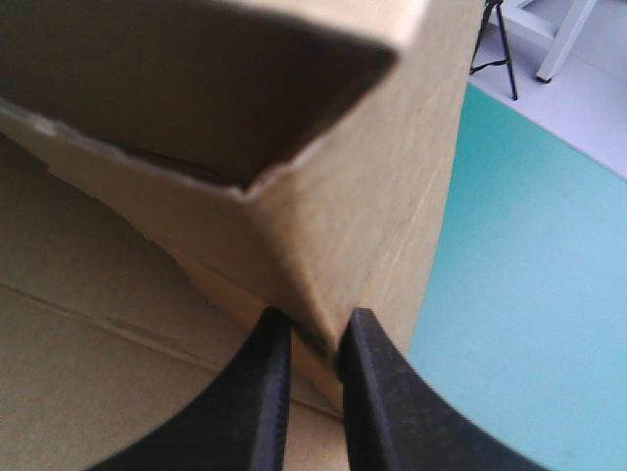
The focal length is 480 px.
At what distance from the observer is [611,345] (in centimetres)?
30.0

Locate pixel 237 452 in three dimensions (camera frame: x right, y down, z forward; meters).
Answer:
(-0.010, 0.030, 0.062)

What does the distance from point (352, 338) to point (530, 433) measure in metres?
0.219

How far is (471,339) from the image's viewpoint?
0.971 feet

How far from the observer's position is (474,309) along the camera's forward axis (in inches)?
12.16

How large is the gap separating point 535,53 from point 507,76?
6.13 inches

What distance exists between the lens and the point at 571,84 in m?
1.392

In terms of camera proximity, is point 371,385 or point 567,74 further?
point 567,74

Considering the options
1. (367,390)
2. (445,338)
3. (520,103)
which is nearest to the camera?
(367,390)

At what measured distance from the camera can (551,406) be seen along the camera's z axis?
0.275 meters

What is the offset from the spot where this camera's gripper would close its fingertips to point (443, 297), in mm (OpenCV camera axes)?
(83, 23, 190)

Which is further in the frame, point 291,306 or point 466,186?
point 466,186

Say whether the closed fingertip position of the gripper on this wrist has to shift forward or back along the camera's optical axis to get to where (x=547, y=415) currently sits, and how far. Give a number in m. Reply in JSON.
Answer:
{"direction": "forward", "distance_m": 0.150}

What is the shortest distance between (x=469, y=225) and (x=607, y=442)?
151 millimetres

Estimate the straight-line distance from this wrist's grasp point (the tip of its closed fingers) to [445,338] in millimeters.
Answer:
195

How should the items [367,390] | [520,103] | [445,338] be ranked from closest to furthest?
1. [367,390]
2. [445,338]
3. [520,103]

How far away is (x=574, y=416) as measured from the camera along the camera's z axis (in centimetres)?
27.3

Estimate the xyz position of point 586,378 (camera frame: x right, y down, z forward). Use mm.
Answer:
(161, 97, 286)

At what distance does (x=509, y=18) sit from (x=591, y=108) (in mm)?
351

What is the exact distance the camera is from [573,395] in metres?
0.280

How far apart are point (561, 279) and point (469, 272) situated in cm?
6.2

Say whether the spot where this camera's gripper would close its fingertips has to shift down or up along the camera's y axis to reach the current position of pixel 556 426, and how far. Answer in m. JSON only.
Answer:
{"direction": "down", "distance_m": 0.085}

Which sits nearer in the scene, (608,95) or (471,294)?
(471,294)

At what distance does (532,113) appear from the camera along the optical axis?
4.315 ft

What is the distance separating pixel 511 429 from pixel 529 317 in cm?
7.2

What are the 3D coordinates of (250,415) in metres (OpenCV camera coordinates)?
(-0.009, 0.030, 0.073)

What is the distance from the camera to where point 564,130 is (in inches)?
50.30
